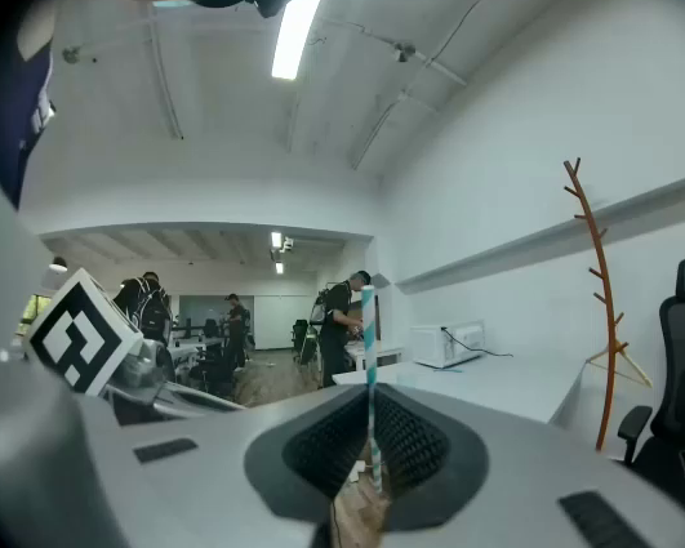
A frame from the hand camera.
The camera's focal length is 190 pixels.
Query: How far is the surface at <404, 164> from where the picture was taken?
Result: 216 centimeters
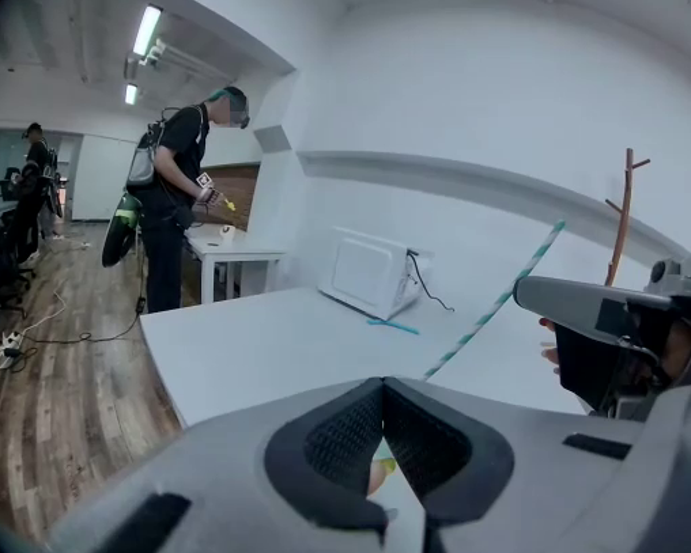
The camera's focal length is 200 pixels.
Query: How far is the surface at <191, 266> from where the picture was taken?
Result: 277 centimeters
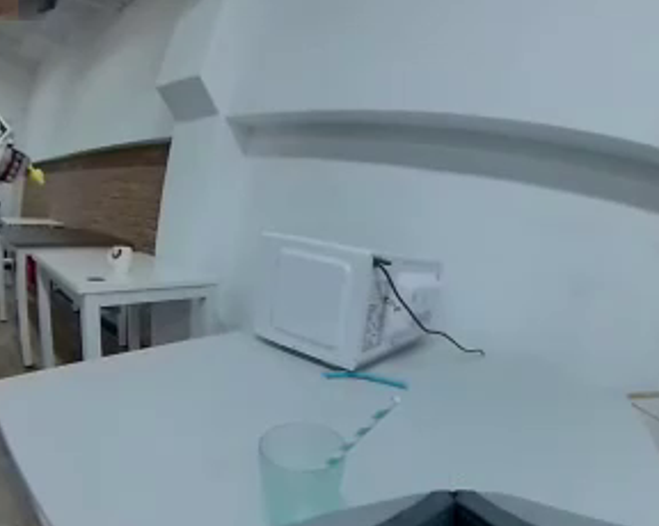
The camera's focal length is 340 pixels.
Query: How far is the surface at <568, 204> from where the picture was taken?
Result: 92 centimeters
